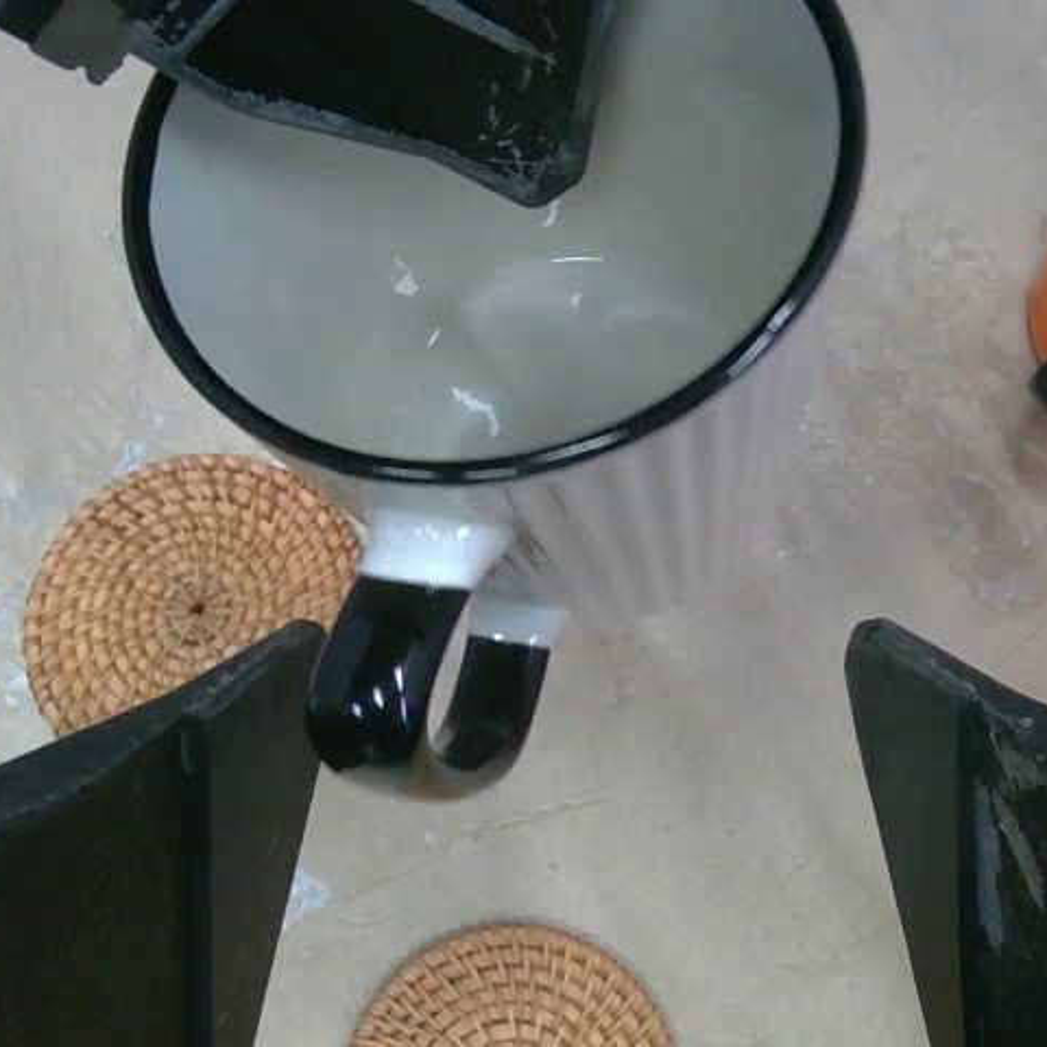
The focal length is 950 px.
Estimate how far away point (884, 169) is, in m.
0.345
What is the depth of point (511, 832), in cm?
28.4
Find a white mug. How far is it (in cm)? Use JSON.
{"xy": [522, 371], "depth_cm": 16.3}
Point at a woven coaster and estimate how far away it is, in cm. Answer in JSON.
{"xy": [515, 982], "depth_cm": 27.0}
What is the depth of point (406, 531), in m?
0.107
